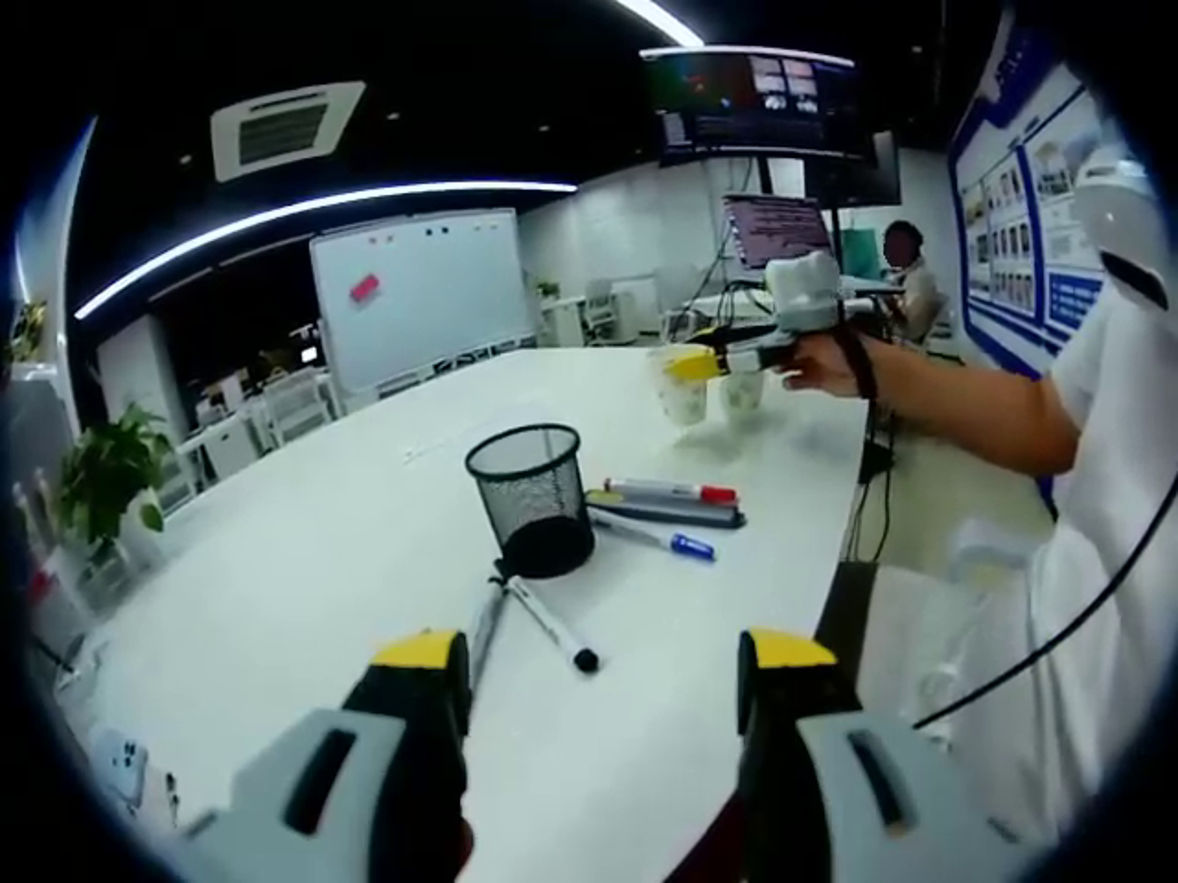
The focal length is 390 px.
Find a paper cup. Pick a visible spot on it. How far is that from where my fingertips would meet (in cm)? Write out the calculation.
Where the fingertips would meet: pixel (595, 597), depth ≈ 12.4 cm
Paper cup: pixel (681, 396), depth ≈ 42.6 cm
Forward = object depth − fingertip depth = 42.6 − 12.4 = 30.2 cm
Right of the fingertips ≈ 9.0 cm
Down from the fingertips ≈ -10.8 cm
Distance = √(forward² + right² + down²) = √(30.2² + 9.0² + (-10.8)²) = 33.3 cm
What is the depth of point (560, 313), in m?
4.299
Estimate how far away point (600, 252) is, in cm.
537.1
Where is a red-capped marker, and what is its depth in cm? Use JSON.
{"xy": [623, 486], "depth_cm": 38.1}
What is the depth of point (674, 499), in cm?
34.7
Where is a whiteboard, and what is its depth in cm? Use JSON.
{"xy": [418, 293], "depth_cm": 125.5}
